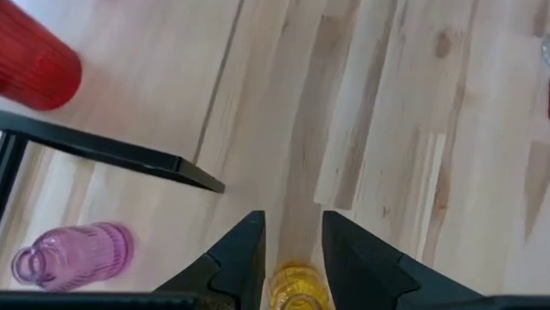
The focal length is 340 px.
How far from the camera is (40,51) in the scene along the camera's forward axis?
0.753ft

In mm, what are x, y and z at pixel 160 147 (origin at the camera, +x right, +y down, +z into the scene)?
(-88, -6, 258)

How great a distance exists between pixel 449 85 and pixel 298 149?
0.20 m

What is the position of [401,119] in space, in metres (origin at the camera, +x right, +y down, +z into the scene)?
(0.150, -0.041, 0.406)

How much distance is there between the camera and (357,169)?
397 mm

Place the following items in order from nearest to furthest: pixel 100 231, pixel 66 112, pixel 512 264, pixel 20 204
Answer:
pixel 66 112, pixel 100 231, pixel 512 264, pixel 20 204

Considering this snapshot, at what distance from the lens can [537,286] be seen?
36.7cm

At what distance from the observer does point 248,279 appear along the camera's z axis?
6.5cm

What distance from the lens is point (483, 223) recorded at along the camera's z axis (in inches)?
14.99

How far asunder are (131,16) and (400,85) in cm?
30.2

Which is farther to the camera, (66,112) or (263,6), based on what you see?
(263,6)

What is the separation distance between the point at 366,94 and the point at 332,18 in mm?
107

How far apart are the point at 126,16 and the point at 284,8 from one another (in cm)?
21.8

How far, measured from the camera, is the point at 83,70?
0.27 m

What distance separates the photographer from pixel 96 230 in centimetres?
34.3

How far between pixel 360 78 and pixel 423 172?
13.4 centimetres

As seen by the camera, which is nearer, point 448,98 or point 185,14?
point 185,14

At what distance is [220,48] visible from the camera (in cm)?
27.1

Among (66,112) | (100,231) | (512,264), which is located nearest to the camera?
(66,112)

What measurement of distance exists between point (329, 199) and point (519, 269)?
0.22m

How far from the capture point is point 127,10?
0.28 meters

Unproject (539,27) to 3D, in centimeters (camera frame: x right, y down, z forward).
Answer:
(31.9, -15.3, 41.9)

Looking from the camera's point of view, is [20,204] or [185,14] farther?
[20,204]
